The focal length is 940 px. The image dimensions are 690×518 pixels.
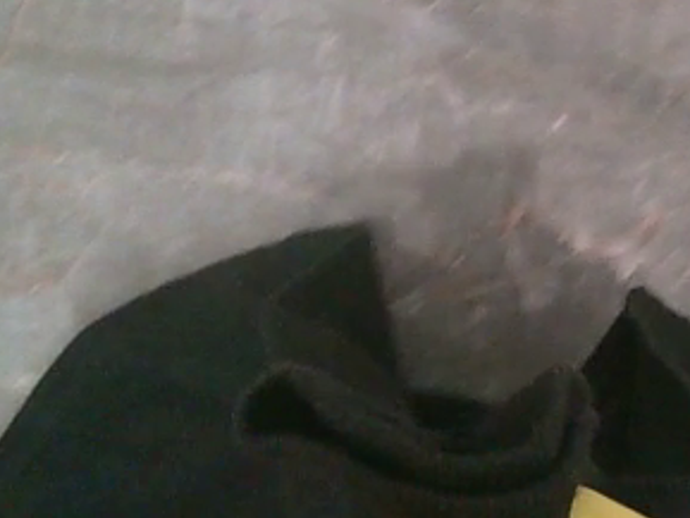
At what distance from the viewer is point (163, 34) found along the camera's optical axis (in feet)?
0.821

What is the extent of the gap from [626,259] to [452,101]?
6.1cm

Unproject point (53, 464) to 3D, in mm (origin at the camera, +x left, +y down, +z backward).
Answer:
(72, 51, -254)

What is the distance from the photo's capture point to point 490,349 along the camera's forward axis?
0.244 metres

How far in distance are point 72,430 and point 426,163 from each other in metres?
0.112

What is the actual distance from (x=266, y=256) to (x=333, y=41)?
58mm

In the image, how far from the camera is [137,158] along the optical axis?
253 mm

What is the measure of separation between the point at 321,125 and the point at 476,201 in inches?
1.76

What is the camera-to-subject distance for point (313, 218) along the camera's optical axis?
248mm

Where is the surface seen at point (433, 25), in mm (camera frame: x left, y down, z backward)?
(-23, -61, -240)

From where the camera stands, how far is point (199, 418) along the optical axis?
0.797ft

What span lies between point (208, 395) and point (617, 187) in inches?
4.55

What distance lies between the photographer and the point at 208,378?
0.797ft

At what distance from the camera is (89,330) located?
257mm

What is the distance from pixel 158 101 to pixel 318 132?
42mm

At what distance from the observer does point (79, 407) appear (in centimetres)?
25.3

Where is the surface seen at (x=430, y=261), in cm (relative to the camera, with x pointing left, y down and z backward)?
(-2.3, 0.0, -24.5)

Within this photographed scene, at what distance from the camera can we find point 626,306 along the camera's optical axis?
232 millimetres
